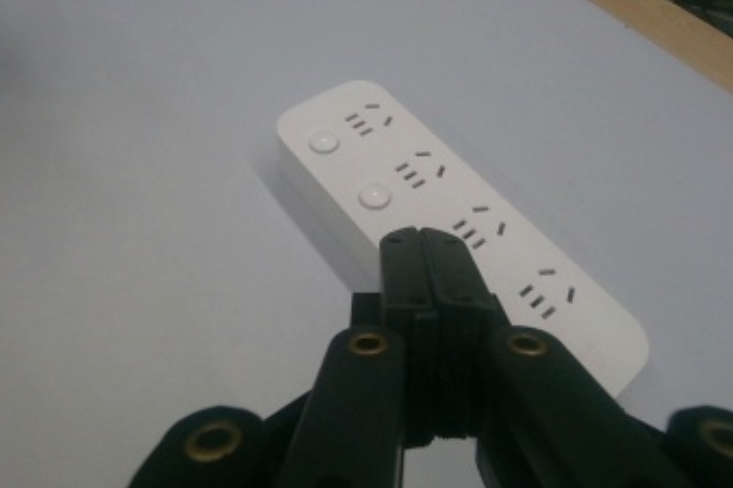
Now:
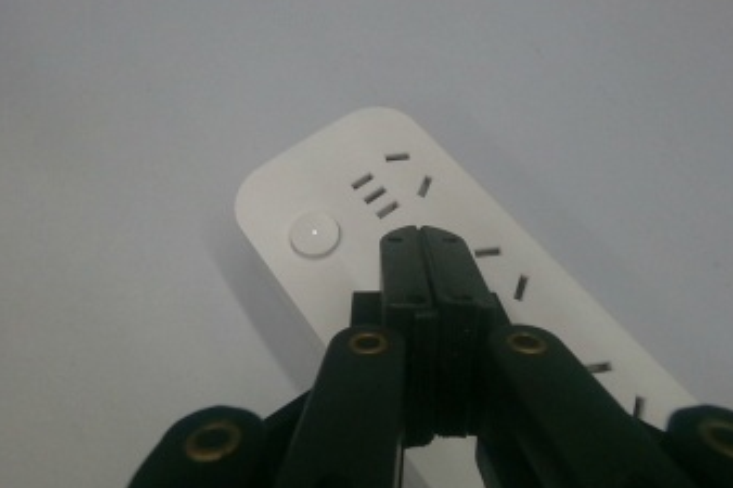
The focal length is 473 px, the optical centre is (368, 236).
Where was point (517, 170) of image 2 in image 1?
[449, 128]
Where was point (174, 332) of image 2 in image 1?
[232, 209]
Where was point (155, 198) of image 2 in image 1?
[217, 137]
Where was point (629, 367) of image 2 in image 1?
[498, 207]
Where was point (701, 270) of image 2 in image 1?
[559, 185]
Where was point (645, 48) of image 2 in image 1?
[536, 62]
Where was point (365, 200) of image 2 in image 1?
[352, 126]
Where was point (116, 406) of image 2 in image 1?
[197, 246]
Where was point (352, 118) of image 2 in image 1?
[346, 85]
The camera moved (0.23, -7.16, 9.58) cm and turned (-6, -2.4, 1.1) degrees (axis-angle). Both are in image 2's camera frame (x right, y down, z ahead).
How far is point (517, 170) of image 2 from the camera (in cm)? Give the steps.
Same point in image 1: (449, 128)
Lens distortion: small
Corrected for the turn = (449, 128) rotated by (6, 2.4, -1.1) degrees = (470, 71)
Disparity in y = 71 - 170 = -99 px
Pixels from centre = 71 - 236 = -165 px
Depth = (focal length * move down - pixels from centre * move ahead) / disparity = (473 * (-7.16) - (-165) * 9.58) / (-99) = (-3386.68 - (-1580.7)) / (-99) = -1805.98 / (-99) = 18.2 cm
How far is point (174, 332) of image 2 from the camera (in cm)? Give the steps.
Same point in image 1: (232, 209)
Lens distortion: small
Corrected for the turn = (232, 209) rotated by (6, 2.4, -1.1) degrees = (251, 162)
Disparity in y = 162 - 332 = -170 px
Pixels from centre = 162 - 236 = -74 px
Depth = (focal length * move down - pixels from centre * move ahead) / disparity = (473 * (-7.16) - (-74) * 9.58) / (-170) = (-3386.68 - (-708.92)) / (-170) = -2677.76 / (-170) = 15.8 cm
